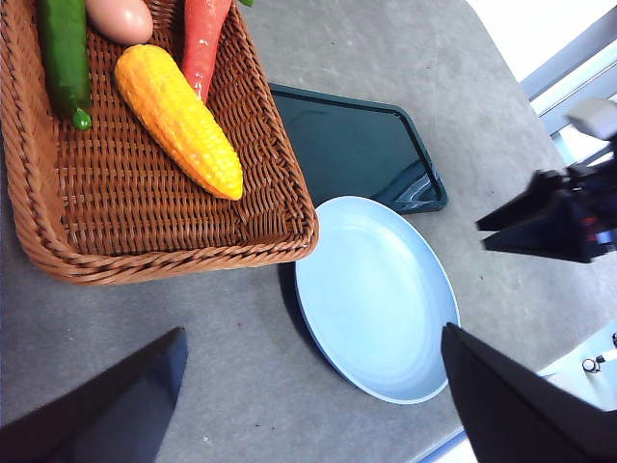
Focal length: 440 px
The fingertips would come level with the yellow-orange corn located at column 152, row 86 after a forward move of 23.8 cm.
The fingertips would come level with the brown wicker basket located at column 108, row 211 after a forward move of 18.7 cm.
Seen from the wrist camera, the yellow-orange corn sits off the gripper axis vertically, at 5.8 cm up.
The side offset from the fingertips to the brown wicker basket works out to 14.5 cm left.
